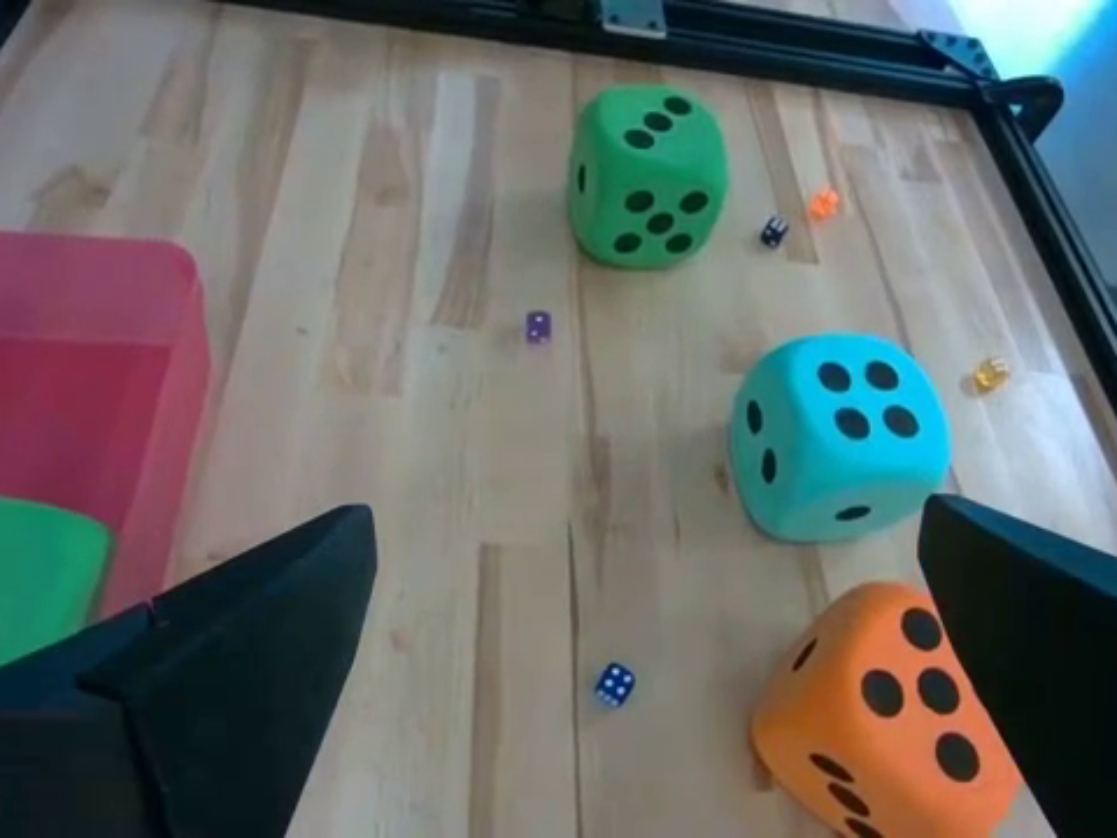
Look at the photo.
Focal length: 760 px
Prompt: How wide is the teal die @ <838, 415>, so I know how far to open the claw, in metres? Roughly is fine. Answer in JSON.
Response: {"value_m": 0.10}

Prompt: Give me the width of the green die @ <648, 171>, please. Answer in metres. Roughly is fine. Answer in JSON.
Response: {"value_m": 0.09}

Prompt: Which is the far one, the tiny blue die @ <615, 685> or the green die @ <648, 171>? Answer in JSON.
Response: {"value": "green die"}

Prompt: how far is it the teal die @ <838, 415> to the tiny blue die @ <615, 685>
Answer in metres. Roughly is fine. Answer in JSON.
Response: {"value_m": 0.16}

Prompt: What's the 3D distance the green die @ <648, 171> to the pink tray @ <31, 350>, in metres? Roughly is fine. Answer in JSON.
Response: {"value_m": 0.33}

